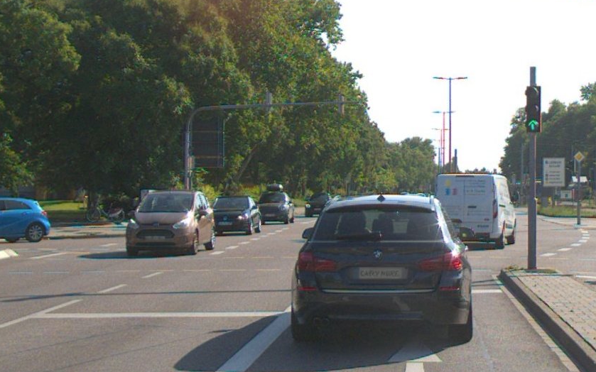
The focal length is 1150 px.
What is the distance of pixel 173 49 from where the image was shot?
186 feet

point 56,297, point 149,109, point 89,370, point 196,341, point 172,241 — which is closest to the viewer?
point 89,370

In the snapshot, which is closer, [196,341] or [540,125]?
[196,341]

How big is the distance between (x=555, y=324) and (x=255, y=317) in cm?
375

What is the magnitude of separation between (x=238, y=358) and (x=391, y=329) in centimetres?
153

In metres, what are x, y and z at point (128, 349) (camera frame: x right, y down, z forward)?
(-1.66, 1.54, 11.52)

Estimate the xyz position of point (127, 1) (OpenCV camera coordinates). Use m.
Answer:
(-8.15, -8.49, 56.39)

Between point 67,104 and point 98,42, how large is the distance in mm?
4289

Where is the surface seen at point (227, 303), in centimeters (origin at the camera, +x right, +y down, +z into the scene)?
(-98, 157, 1632)

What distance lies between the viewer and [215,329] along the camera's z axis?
13.2 meters

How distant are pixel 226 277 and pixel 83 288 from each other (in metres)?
2.78

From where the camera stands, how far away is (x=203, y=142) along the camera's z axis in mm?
62879

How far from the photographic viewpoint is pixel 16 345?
12.1 m

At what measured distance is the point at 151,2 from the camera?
5696 cm

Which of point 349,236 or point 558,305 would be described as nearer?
point 349,236

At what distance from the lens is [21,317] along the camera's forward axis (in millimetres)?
14975

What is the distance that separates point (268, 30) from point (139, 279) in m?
46.7

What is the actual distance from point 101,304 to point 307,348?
598cm

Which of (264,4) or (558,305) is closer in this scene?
(558,305)

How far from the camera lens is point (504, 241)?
3098 cm

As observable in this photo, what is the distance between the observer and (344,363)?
33.9ft

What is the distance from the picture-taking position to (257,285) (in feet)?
63.2

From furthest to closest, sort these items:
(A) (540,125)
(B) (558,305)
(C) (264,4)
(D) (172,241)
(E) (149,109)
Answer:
(C) (264,4) > (E) (149,109) > (D) (172,241) > (A) (540,125) > (B) (558,305)
